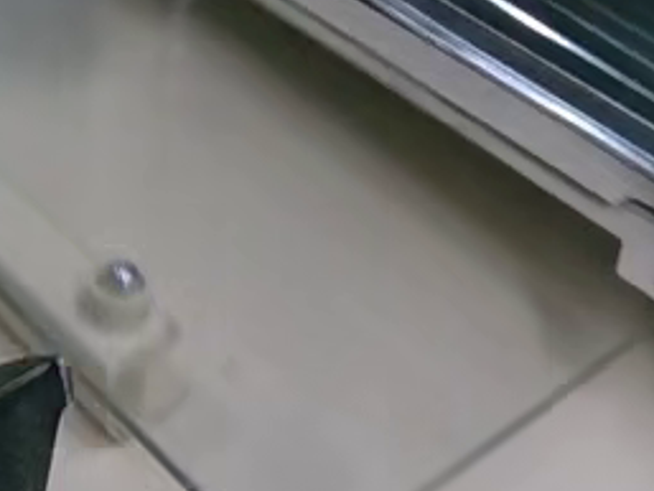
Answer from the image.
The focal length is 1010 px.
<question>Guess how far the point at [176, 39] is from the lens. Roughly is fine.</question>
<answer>36 centimeters</answer>
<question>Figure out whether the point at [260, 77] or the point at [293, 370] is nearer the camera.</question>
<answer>the point at [293, 370]</answer>
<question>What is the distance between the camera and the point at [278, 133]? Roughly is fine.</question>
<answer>33 centimeters</answer>
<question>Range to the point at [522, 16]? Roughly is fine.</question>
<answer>33 centimeters</answer>
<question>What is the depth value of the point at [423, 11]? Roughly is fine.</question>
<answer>33 centimeters</answer>
